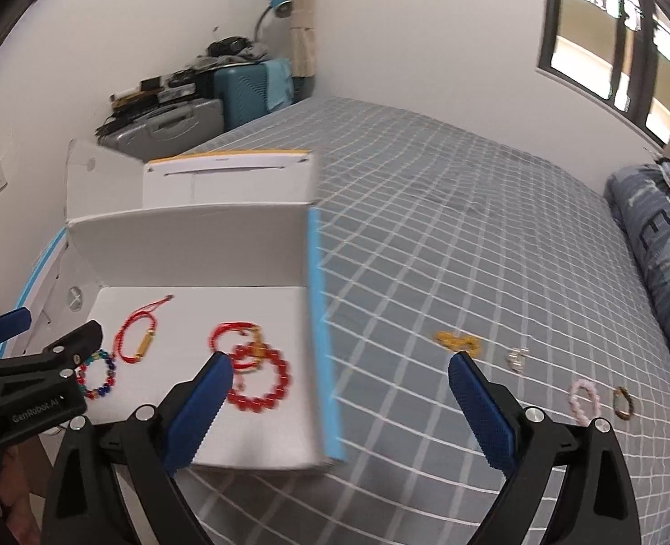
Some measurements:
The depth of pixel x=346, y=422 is 23.5 centimeters.
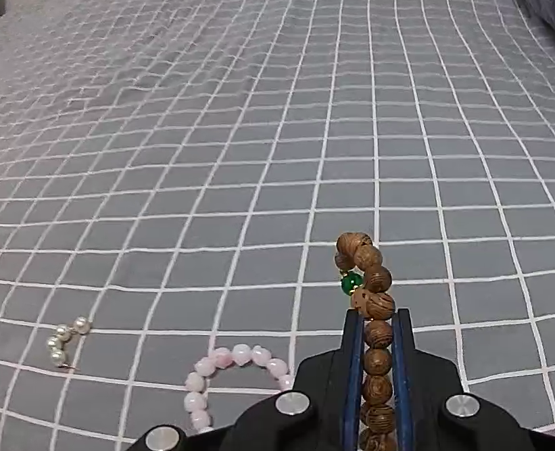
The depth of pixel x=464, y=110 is 42.1 centimeters.
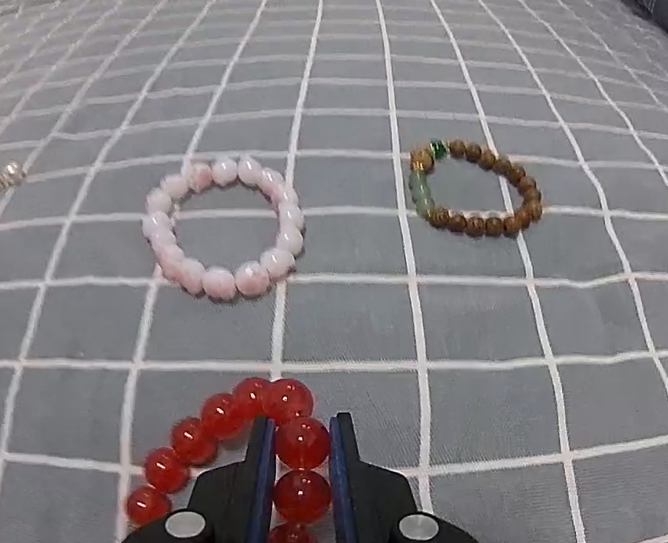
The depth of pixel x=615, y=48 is 36.4 centimeters.
